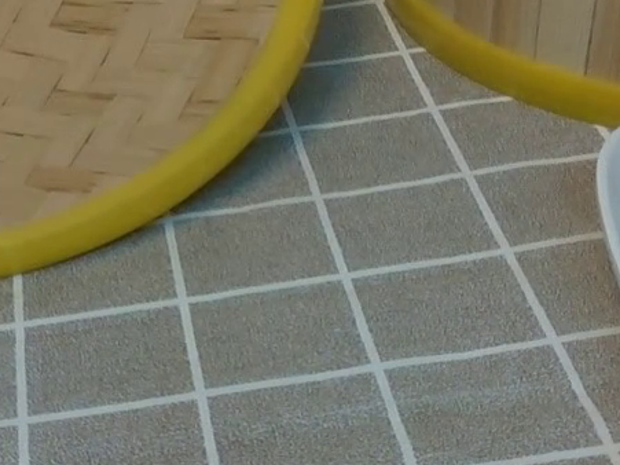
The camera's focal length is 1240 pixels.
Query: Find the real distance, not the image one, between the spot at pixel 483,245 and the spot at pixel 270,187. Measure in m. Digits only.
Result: 0.072
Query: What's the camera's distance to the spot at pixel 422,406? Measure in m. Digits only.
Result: 0.324
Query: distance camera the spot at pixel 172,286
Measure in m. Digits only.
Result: 0.365
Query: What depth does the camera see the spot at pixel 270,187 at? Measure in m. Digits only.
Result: 0.403
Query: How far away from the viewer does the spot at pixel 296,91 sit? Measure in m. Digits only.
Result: 0.450
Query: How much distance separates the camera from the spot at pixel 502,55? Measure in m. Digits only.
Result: 0.434
